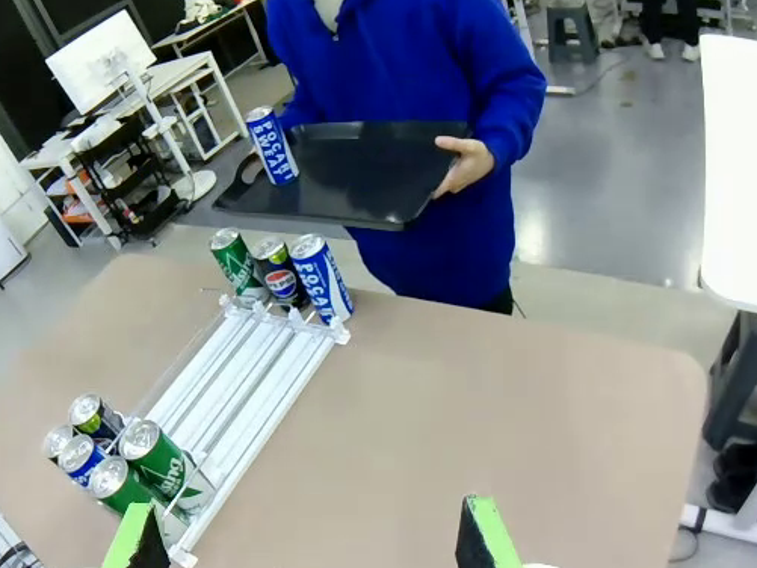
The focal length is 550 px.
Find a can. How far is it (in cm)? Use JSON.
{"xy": [313, 257], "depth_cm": 70.8}
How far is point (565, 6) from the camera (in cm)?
300.4
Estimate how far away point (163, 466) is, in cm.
56.5
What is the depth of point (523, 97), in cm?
70.3
